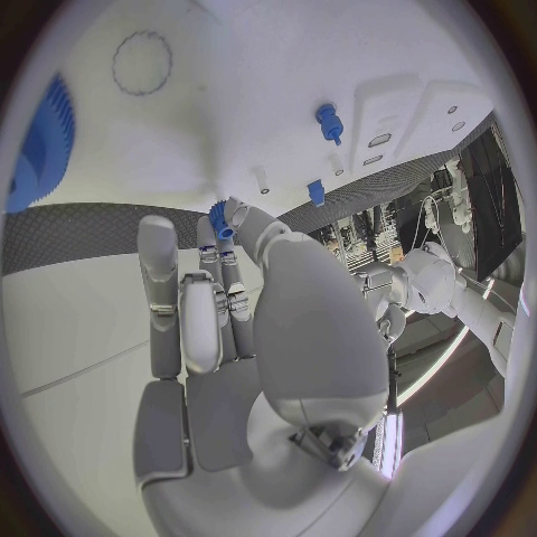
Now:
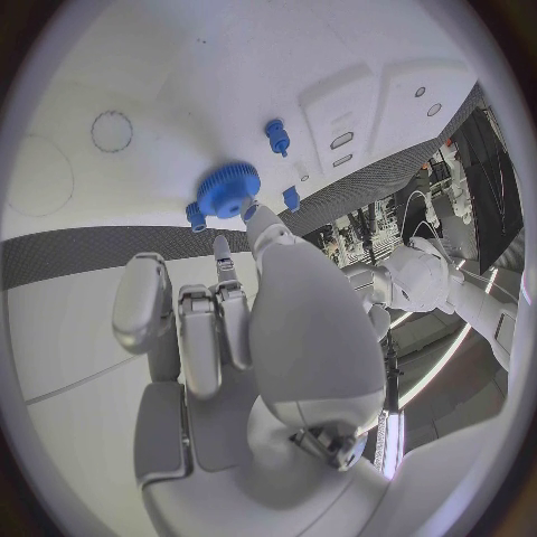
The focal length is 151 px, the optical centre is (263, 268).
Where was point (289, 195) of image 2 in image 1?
[315, 188]
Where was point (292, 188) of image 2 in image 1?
[318, 181]
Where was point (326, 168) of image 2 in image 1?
[356, 165]
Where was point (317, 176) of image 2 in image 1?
[347, 172]
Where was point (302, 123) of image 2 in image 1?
[352, 115]
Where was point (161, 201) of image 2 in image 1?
[181, 178]
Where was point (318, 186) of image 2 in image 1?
[342, 182]
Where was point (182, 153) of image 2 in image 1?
[223, 117]
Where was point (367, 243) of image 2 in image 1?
[371, 244]
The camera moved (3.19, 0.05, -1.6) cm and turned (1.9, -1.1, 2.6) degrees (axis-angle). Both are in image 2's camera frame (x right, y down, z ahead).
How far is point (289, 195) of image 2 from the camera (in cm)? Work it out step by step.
Match in image 1: (315, 188)
Lens distortion: too large to triangulate
Estimated depth: about 19.4 cm
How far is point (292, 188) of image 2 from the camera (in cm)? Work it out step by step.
Match in image 1: (318, 181)
Lens distortion: too large to triangulate
Estimated depth: about 19.3 cm
